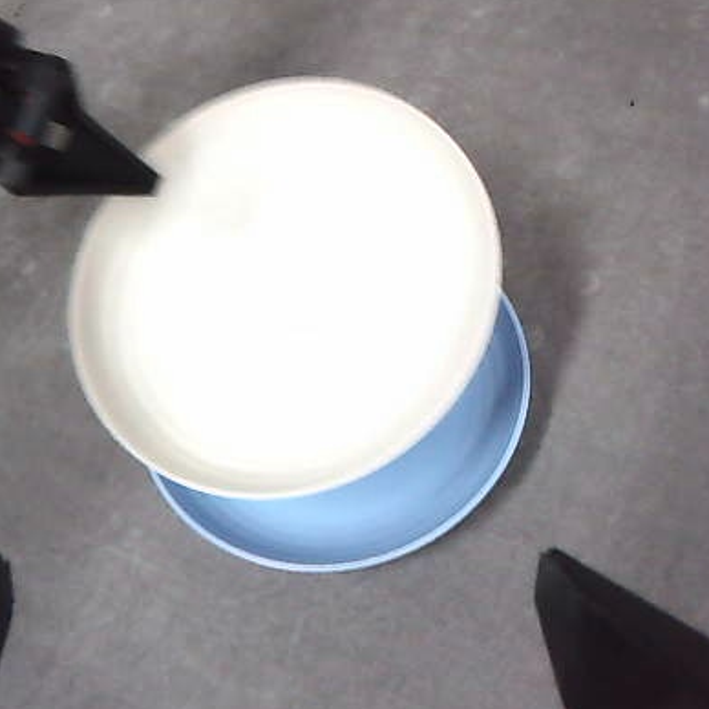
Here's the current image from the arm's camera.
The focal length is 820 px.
Need to move the gripper away from the blue plate at (x=359, y=525) — which way sideways should it go?
A: right
B: left
-> B
Would the gripper fingertips be able to reach the matte off-white round plate at (x=282, y=315) by moving at most 18 cm in a straight line?
A: Yes
B: No
-> B
Select down or up: on screen, which way is the matte off-white round plate at (x=282, y=315) from the blue plate at (x=359, y=525)?
A: up
B: down
-> A
